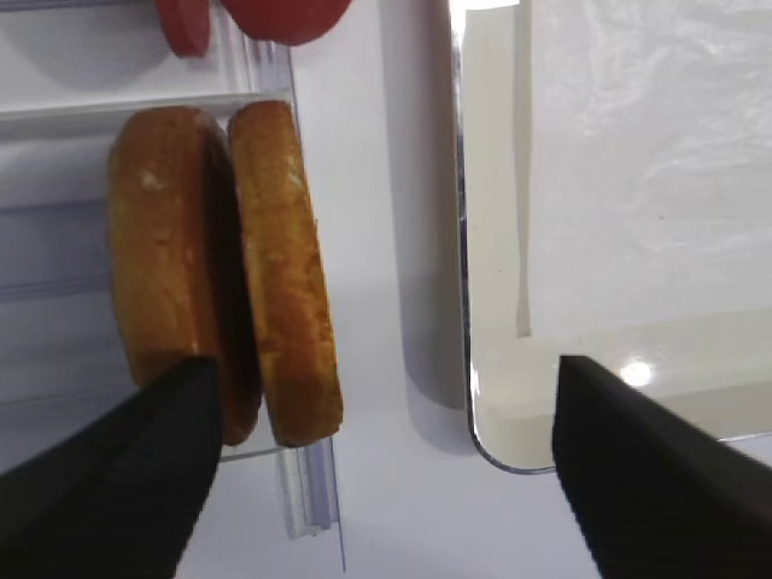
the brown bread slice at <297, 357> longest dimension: 8.8 centimetres.
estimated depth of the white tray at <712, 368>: 27.4 centimetres.
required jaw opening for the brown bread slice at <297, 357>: 1.7 centimetres.
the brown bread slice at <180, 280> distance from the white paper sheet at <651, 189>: 19.6 centimetres.
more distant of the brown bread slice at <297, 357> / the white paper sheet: The white paper sheet.
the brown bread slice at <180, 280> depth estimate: 13.1 centimetres.
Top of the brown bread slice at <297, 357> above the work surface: 10.4 centimetres.
